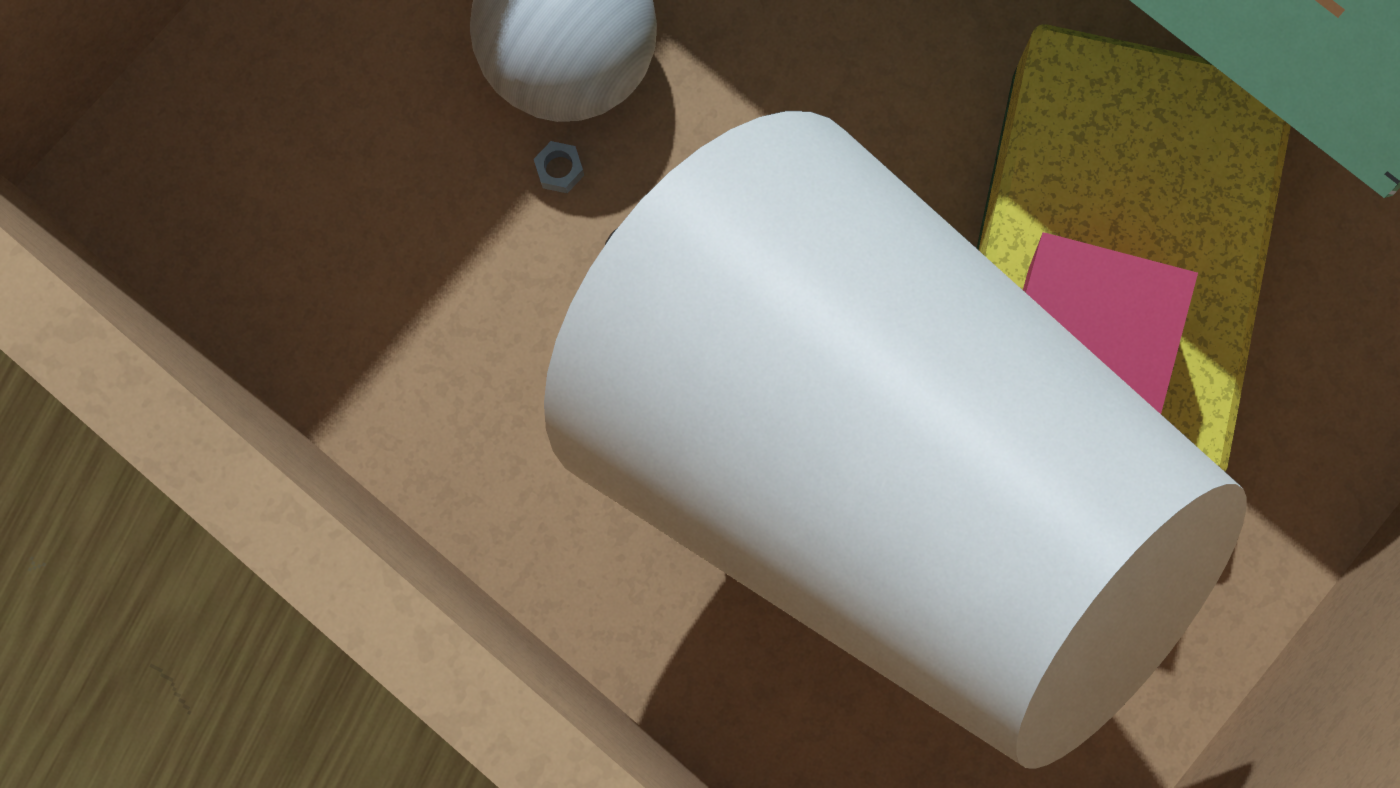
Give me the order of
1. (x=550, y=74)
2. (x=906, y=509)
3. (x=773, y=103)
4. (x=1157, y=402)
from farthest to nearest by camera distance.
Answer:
(x=773, y=103) → (x=550, y=74) → (x=1157, y=402) → (x=906, y=509)

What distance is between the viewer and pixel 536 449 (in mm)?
413

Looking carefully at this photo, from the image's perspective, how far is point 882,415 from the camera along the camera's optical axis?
296 millimetres

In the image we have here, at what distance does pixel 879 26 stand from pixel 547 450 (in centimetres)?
12.1

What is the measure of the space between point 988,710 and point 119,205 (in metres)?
0.23

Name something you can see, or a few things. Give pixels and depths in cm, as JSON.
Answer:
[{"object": "nut", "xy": [551, 154], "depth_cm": 42.1}]

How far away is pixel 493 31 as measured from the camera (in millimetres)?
394

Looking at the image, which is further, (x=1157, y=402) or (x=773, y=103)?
(x=773, y=103)

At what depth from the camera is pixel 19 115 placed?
0.40 meters

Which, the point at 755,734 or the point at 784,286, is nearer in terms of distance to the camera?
the point at 784,286

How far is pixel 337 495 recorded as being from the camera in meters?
0.30

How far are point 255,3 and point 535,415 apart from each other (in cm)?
11.4

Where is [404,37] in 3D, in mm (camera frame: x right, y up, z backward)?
(-66, 80, -429)

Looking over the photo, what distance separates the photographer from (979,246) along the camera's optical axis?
0.41m

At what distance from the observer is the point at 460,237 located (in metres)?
0.42

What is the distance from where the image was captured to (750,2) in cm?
43.0

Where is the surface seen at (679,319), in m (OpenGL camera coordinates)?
(-0.003, 0.012, -0.311)

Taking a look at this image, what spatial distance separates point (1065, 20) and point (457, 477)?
0.556 feet
